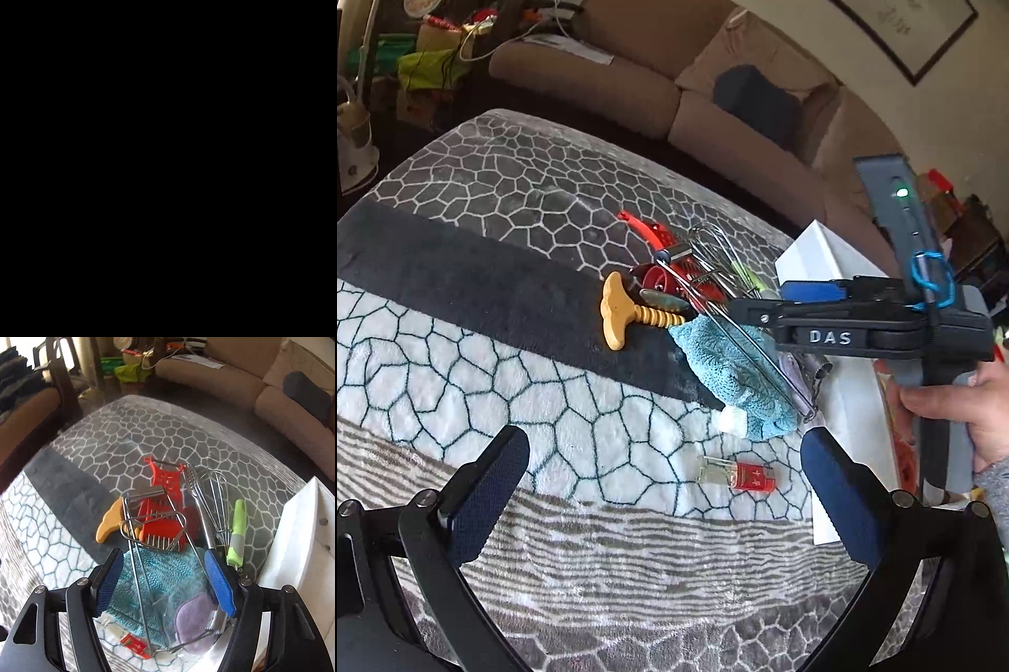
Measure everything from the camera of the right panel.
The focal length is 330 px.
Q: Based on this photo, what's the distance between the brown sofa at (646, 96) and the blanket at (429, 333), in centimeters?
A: approx. 89.5 centimeters
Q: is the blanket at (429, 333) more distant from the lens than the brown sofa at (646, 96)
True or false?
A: false
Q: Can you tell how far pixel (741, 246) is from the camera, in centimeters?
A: approx. 44.8 centimeters
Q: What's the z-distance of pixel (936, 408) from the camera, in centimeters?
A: approx. 13.3 centimeters
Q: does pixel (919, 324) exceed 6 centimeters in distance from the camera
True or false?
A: true
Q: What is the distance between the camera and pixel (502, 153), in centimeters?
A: approx. 30.3 centimeters
